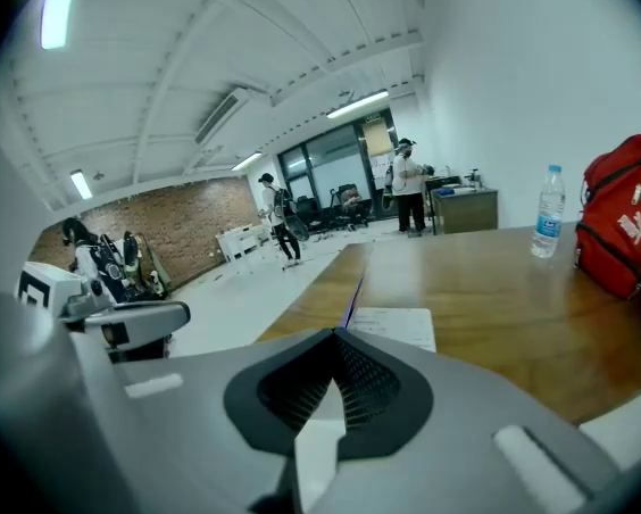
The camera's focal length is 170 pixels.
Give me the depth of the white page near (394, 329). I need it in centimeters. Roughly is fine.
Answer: 25
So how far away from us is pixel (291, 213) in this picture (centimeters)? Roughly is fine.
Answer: 257
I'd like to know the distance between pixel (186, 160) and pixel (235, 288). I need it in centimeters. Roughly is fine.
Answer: 328
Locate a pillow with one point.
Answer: Not in this picture
